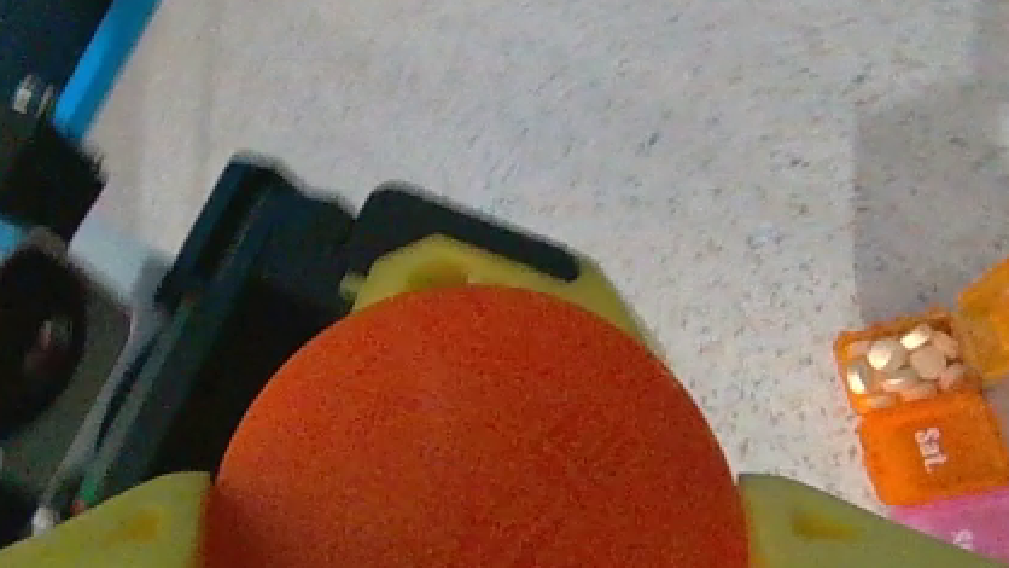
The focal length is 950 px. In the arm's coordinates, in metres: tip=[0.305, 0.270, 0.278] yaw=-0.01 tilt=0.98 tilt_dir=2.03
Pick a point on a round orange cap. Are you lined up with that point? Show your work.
Round orange cap: at (471, 528)
Going straight down, the gripper lands at: (478, 537)
Error right in the picture: about 0.010 m
Error up in the picture: about 0.000 m
Picture right, in the arm's axes = (cos(yaw), sin(yaw)) = (cos(-0.01), sin(-0.01)) = (1.000, -0.010)
Picture up, in the arm's axes = (-sin(yaw), cos(yaw)) = (0.010, 1.000)
Move = error right * picture right + error up * picture up = 0.010 * (1.000, -0.010) + 0.000 * (0.010, 1.000) = (0.010, 0.000) m
Target = tip + move = (0.305, 0.270) + (0.010, 0.000) = (0.315, 0.270) m
Distance to move = sqrt(0.010^2 + 0.000^2) = 0.010 m
Lined up (within 0.02 m)? 0.010 < 0.02, so yes
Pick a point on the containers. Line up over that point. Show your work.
Containers: at (940, 429)
Going straight down, the gripper lands at: (478, 537)
Error right in the picture: about 0.008 m
Error up in the picture: about 0.035 m
Picture right, in the arm's axes = (cos(yaw), sin(yaw)) = (cos(-0.01), sin(-0.01)) = (1.000, -0.010)
Picture up, in the arm's axes = (-sin(yaw), cos(yaw)) = (0.010, 1.000)
Move = error right * picture right + error up * picture up = 0.008 * (1.000, -0.010) + 0.035 * (0.010, 1.000) = (0.008, 0.035) m
Target = tip + move = (0.305, 0.270) + (0.008, 0.035) = (0.313, 0.305) m
Distance to move = sqrt(0.008^2 + 0.035^2) = 0.036 m
Lined up to begin with (within 0.02 m)? 0.036 >= 0.02, so no
